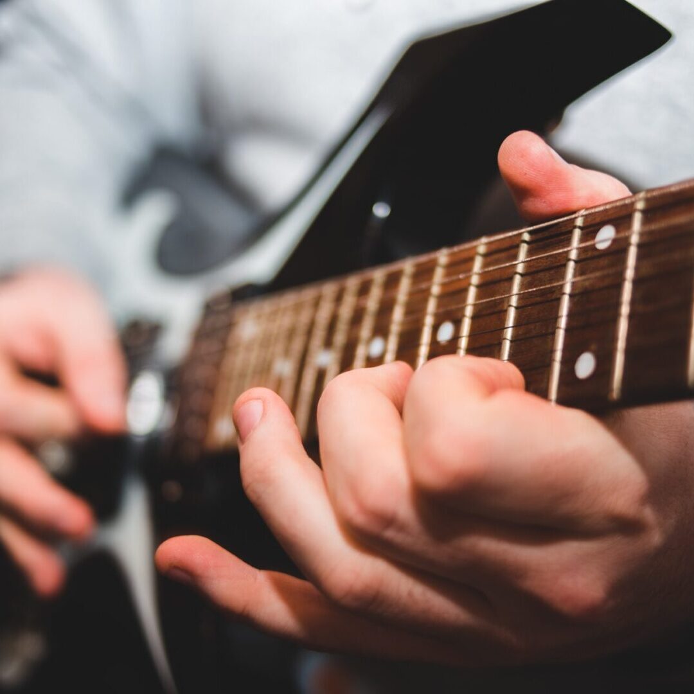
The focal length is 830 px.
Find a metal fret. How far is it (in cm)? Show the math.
Location: (626, 297)
Edges: (613, 399), (642, 193)
Size in pixels = sqrt((642 - 613)**2 + (399 - 193)**2) = 208 px
Real size ~ 4.9 cm
Depth = focal length * real size / size in pixels = 830 * 4.9 / 208 = 19.6 cm
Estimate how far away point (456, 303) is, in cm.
24.0
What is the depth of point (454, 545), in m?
0.201
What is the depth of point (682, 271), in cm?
18.7
